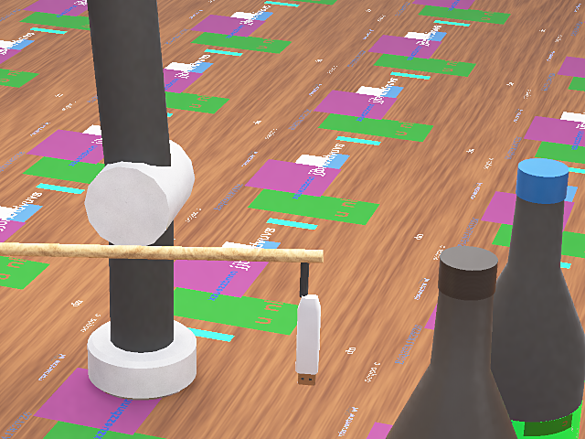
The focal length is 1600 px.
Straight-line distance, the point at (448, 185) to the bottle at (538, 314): 76.8 cm.
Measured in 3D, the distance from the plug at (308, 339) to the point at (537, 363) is 26.5 cm.
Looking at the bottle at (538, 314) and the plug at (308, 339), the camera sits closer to the plug.
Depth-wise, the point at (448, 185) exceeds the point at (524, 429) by 74.6 cm.
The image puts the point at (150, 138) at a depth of 121.2 cm.
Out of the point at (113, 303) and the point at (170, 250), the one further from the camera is the point at (113, 303).
